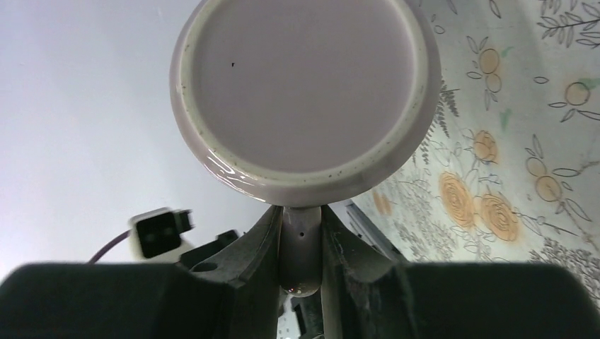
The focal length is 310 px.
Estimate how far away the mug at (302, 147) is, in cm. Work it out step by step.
Physical size ~ 8.4 cm
Edges: (189, 147), (417, 147)
Size in pixels = 417 - 189 = 228 px
Depth = focal length * physical size / size in pixels = 310 * 8.4 / 228 = 11.4 cm
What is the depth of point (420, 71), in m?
0.110
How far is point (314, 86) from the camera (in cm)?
11.2
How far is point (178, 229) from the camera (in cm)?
32.4
